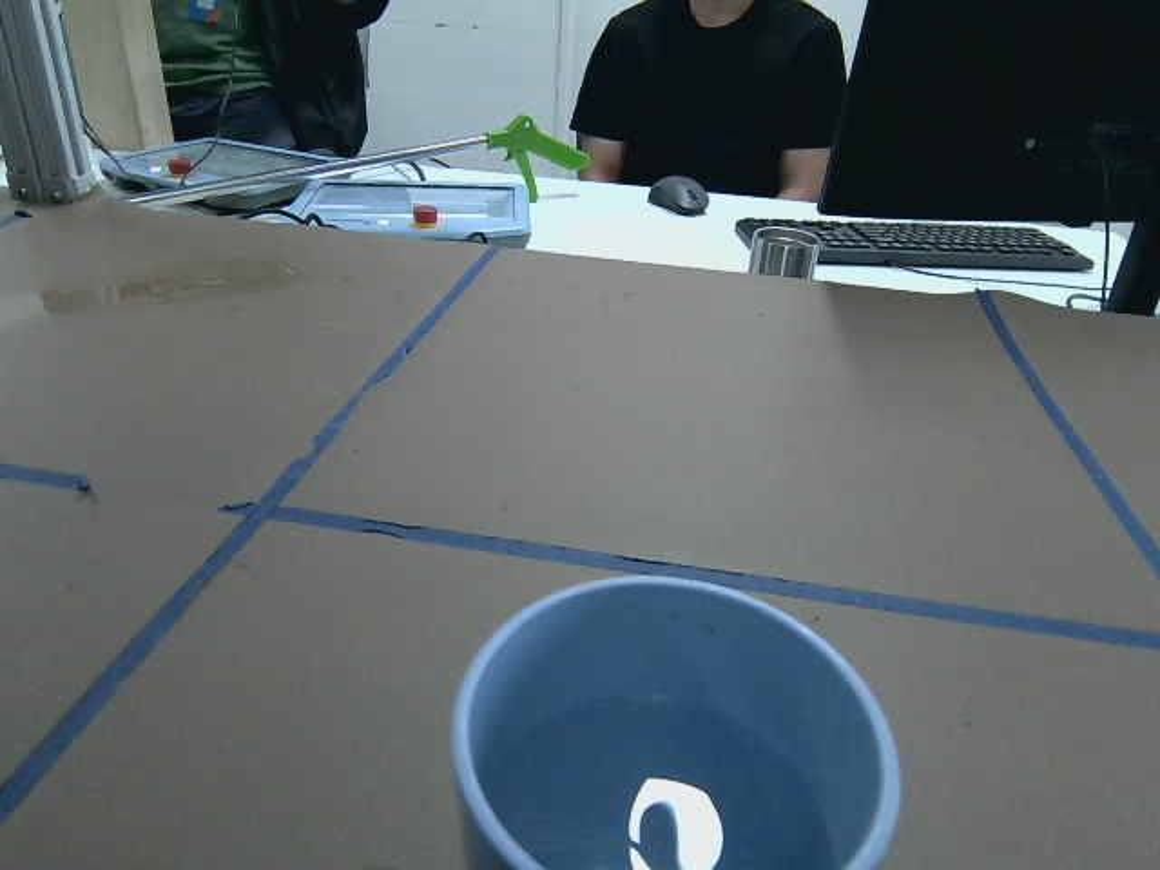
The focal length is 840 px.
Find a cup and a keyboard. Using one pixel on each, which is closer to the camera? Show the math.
Cup: pixel (655, 724), depth ≈ 19.4 cm
Keyboard: pixel (856, 243), depth ≈ 107.1 cm
Comparison: 19.4 < 107.1
Closer to the camera: cup
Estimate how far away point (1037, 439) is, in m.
0.473
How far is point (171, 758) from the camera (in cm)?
25.7
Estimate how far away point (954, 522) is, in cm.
39.6
